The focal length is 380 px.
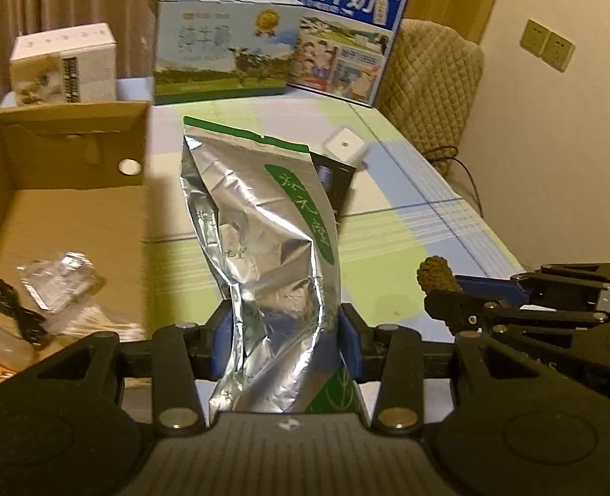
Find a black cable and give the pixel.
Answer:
(17, 313)

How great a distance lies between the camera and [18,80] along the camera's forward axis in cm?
41.5

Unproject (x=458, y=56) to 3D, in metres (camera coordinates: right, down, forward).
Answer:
(0.444, -0.534, 0.904)

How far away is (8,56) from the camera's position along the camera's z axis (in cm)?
102.6

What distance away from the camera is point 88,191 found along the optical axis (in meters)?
0.436

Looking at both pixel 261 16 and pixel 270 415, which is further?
pixel 261 16

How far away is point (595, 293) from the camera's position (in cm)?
16.4

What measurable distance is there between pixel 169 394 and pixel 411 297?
41.5 centimetres

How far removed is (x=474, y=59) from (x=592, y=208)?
0.550 m

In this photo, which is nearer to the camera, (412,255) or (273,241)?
(273,241)

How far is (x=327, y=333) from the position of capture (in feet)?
0.433

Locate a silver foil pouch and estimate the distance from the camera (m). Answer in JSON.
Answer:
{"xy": [268, 247], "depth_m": 0.144}

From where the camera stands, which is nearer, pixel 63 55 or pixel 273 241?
pixel 273 241

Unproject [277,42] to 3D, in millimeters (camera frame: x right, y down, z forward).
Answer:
(-50, -385, 630)

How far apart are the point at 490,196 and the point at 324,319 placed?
113.3cm

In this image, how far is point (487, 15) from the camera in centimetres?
88.7

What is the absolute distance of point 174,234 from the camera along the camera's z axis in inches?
17.04

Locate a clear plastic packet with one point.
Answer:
(57, 282)

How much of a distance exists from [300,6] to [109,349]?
69.4 centimetres

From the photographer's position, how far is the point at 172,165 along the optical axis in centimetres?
51.5
